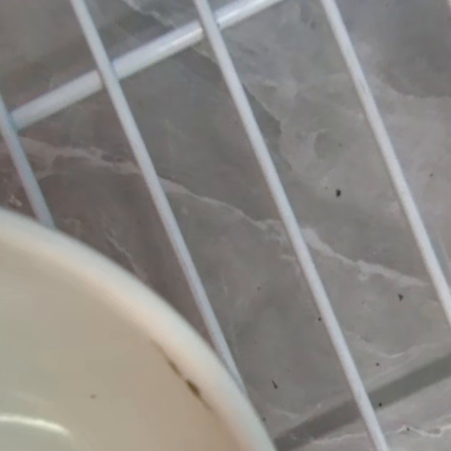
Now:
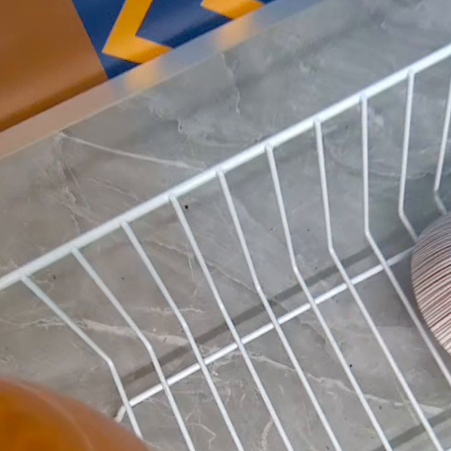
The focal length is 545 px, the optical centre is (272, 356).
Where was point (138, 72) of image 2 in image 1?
out of view
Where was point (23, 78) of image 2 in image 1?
out of view
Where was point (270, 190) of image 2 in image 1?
out of view
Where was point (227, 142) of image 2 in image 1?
out of view
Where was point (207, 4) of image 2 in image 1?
out of view
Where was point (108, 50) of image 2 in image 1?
out of view
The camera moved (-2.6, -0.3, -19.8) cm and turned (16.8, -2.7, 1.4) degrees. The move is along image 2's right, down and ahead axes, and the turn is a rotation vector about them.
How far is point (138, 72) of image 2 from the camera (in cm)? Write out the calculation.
Same point in image 1: out of view, so can't triangulate
Depth ≈ 43.2 cm
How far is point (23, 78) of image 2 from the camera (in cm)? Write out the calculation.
Same point in image 1: out of view, so can't triangulate
Depth ≈ 40.7 cm
